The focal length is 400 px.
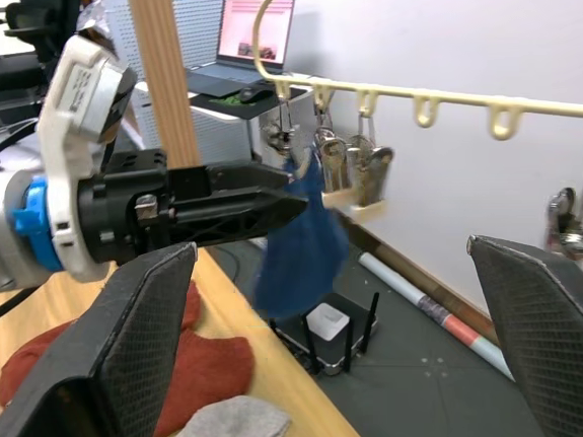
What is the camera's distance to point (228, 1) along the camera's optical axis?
1.267 meters

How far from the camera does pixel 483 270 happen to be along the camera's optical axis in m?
0.102

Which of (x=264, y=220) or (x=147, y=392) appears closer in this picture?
(x=147, y=392)

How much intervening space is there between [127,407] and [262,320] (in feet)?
1.104

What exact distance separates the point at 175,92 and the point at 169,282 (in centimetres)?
44.1

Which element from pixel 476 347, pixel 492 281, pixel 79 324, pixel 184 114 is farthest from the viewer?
pixel 476 347

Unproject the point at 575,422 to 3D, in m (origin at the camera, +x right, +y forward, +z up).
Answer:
(0.048, 0.067, -0.035)

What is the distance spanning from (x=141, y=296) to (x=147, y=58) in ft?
1.477

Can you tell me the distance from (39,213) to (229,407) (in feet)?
0.720

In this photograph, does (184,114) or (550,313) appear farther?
(184,114)

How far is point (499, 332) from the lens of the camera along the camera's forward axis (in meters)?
0.094

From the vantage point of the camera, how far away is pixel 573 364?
2.61 inches

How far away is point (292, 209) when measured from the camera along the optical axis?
0.198 m

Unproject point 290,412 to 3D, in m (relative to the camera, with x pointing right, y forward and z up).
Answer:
(-0.001, 0.324, -0.157)

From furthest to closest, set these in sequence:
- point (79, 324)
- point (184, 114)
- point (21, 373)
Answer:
point (184, 114)
point (21, 373)
point (79, 324)

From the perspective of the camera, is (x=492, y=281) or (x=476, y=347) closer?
(x=492, y=281)

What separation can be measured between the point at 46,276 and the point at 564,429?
0.219 meters

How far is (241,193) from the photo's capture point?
19.3cm

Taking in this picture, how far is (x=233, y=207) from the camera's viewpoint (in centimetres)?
19.2

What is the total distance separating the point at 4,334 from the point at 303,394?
0.979 ft

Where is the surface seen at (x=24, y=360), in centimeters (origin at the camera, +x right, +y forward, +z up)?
(-23.1, 34.9, -12.3)

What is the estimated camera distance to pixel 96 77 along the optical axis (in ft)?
0.543

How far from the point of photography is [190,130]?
511 millimetres
